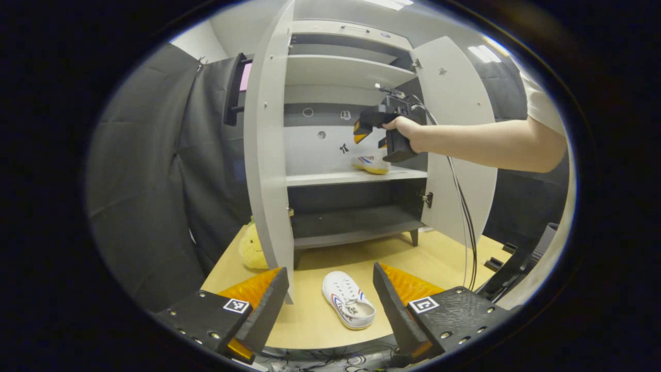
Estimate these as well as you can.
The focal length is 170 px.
Prompt: what depth is the yellow plush toy at x=252, y=251 at
Round it. Spell it out.
Response: Seventeen inches.

Prompt: Which of these two is further from the camera: the point at x=398, y=287, the wooden floor at x=444, y=258?
Response: The wooden floor at x=444, y=258.

Prompt: Give the depth of the shoe cabinet at x=335, y=72 relative to the camera. Round it. Spell it out.
Response: Nineteen inches.

Prompt: How far is the shoe cabinet at x=335, y=72 to the yellow plush toy at x=252, y=251? Round it. Spell it out.
Response: Thirty inches.

Prompt: From where the camera sits, does the point at x=430, y=156 lie nearer than the point at x=399, y=240? Yes or no?
Response: Yes.

